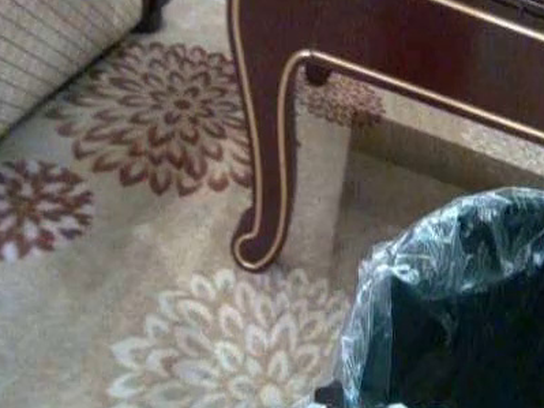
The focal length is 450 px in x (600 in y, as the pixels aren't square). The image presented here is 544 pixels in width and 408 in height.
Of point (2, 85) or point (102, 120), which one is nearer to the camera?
point (2, 85)

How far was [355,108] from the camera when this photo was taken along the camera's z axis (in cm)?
128.2

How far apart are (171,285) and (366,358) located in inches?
23.55

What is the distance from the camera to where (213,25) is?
1476 mm

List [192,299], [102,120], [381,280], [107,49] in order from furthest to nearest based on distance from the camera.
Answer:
[107,49]
[102,120]
[192,299]
[381,280]

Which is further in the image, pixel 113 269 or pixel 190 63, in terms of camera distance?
pixel 190 63

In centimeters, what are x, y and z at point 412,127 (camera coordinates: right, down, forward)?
(41.7, -16.9, 126.9)

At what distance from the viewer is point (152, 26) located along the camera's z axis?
1.327 metres

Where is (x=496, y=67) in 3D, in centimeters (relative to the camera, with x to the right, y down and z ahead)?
(29.7, -13.5, 55.7)

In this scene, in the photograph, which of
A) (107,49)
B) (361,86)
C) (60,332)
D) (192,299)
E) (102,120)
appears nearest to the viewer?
(60,332)

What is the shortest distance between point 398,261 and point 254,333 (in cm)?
52.6

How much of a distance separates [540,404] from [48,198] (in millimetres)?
823

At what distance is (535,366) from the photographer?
224mm

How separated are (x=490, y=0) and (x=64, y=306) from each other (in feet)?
2.207

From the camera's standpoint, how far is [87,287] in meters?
0.719

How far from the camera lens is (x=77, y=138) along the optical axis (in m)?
0.966

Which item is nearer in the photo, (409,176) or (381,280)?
(381,280)

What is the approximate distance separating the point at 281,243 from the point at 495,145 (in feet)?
2.895

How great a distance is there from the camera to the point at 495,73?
56.0 centimetres

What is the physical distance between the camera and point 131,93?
1120 mm

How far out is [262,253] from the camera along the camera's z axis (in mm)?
761

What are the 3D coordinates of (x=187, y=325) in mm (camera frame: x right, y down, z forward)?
(-128, 142, 697)

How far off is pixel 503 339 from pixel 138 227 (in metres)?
0.703
